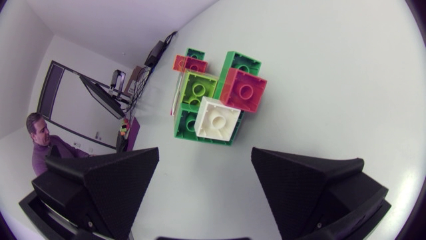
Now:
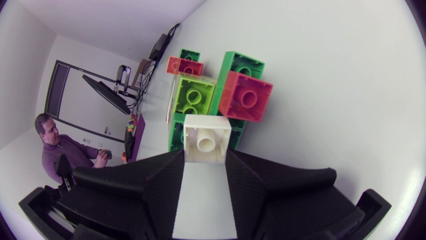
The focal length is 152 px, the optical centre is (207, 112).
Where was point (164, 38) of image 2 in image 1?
[161, 45]
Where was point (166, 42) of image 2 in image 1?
[162, 49]
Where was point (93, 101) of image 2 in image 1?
[85, 104]
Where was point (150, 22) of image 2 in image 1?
[147, 29]
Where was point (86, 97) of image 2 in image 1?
[78, 100]
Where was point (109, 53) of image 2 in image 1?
[104, 58]
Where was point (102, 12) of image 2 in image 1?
[102, 15]
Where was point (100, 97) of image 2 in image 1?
[93, 101]
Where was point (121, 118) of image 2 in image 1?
[113, 123]
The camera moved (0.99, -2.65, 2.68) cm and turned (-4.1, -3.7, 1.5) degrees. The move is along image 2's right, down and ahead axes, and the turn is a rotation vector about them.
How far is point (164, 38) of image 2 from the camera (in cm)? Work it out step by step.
In image 1: (161, 45)
Lens distortion: too large to triangulate
Depth by eye ≈ 79.8 cm
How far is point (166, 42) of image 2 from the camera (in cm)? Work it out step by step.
In image 1: (162, 49)
Lens distortion: too large to triangulate
Depth by eye ≈ 78.3 cm
